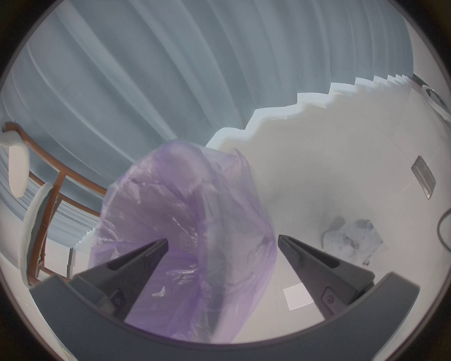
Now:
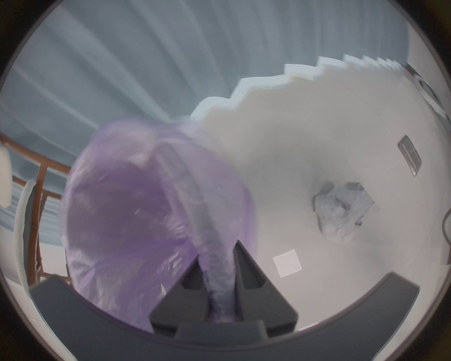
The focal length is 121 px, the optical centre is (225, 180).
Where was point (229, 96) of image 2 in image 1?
[243, 128]
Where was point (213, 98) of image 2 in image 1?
[227, 128]
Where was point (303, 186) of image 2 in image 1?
[314, 221]
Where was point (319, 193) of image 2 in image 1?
[328, 230]
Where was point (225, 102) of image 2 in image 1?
[239, 133]
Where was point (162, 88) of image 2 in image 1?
[180, 119]
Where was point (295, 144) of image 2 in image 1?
[306, 177]
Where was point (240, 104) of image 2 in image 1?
[253, 135]
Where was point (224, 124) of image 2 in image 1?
[238, 155]
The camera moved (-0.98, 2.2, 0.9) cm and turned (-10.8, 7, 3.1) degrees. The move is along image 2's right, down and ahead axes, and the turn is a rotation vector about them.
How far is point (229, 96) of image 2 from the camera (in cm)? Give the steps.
In image 1: (243, 128)
Lens distortion: too large to triangulate
Depth ≈ 36.8 cm
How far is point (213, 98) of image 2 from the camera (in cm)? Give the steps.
In image 1: (227, 128)
Lens distortion: too large to triangulate
Depth ≈ 40.3 cm
